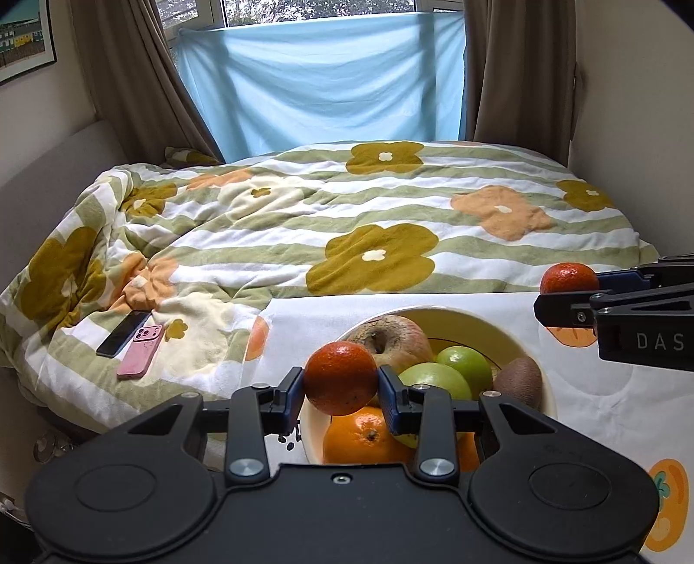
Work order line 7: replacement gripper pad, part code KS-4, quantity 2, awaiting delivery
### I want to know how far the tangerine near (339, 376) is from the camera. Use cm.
Close to 13.6 cm.

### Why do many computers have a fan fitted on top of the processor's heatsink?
The fan moves air over the heatsink to carry heat away so the processor doesn't overheat.

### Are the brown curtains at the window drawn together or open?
Open, at either side

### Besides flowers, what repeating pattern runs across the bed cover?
Stripes

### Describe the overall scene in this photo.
A black gripper holds a small orange citrus fruit above a bowl of mixed fruit in a bedroom. Behind the bowl is a bed with a patterned cover and two phones lying on it. A light blue cloth hangs across the window between brown curtains.

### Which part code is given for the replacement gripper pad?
The part code for the replacement gripper pad is KS-4.

